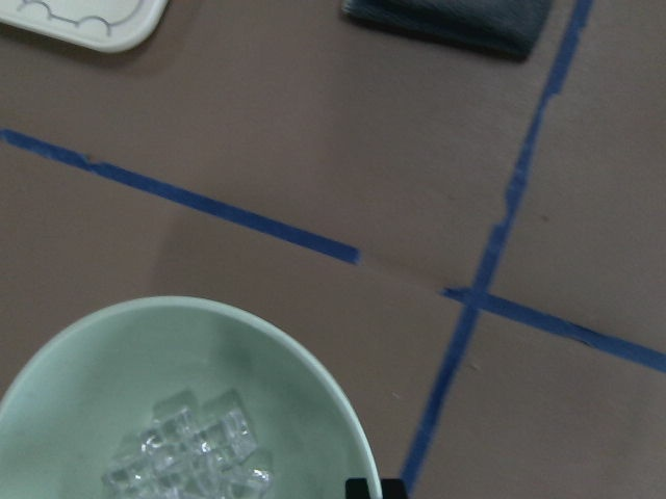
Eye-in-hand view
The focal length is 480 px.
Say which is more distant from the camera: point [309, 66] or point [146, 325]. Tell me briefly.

Point [309, 66], by depth.

